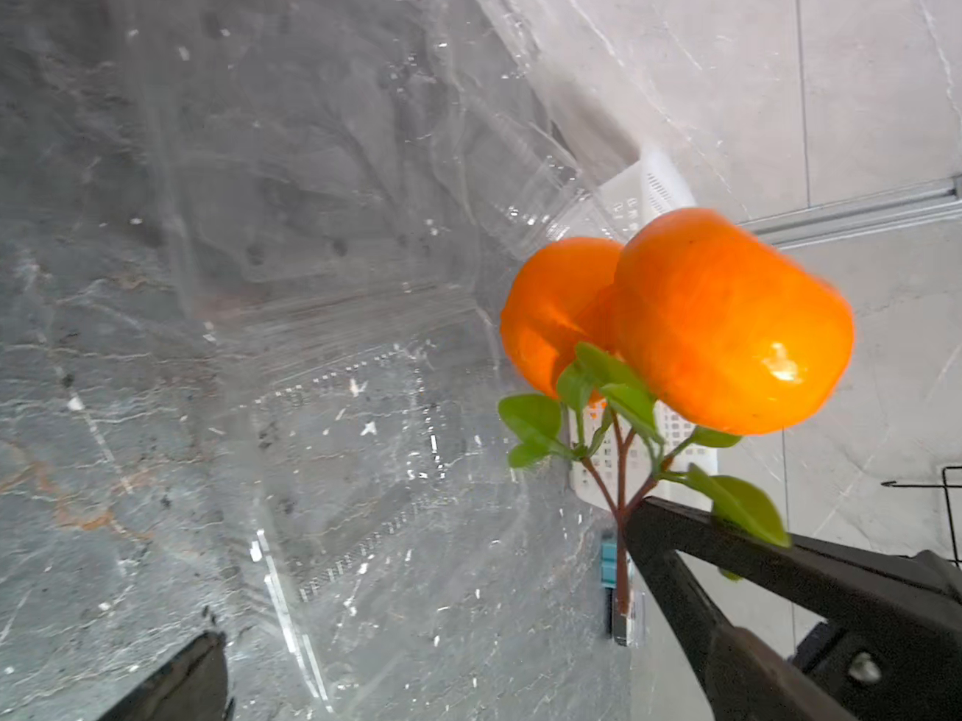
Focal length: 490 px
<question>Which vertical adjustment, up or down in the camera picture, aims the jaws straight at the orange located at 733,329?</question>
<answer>It has to go up to point at the orange located at 733,329.</answer>
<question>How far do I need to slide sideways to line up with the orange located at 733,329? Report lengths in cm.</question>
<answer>From here, 6.0 cm to the right.</answer>
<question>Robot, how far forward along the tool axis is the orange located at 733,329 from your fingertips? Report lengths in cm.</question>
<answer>Looks like 4.6 cm.</answer>
